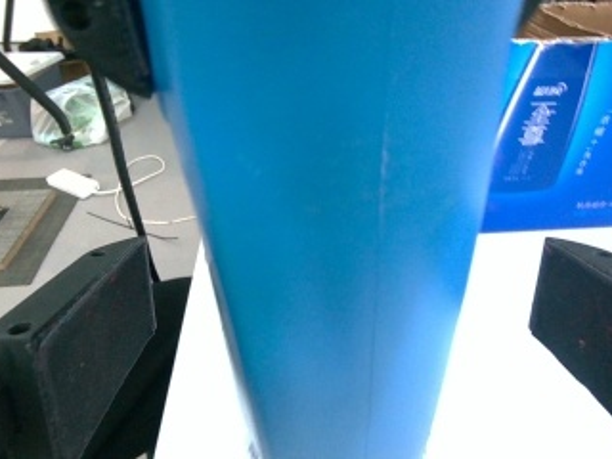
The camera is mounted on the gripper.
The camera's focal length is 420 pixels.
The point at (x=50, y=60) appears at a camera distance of 241.7 centimetres.
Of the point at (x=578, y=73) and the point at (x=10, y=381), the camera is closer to the point at (x=10, y=381).
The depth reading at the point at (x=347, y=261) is 6.6 centimetres.
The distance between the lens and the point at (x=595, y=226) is 37.6 centimetres.
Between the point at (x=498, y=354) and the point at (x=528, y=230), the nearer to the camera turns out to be the point at (x=498, y=354).
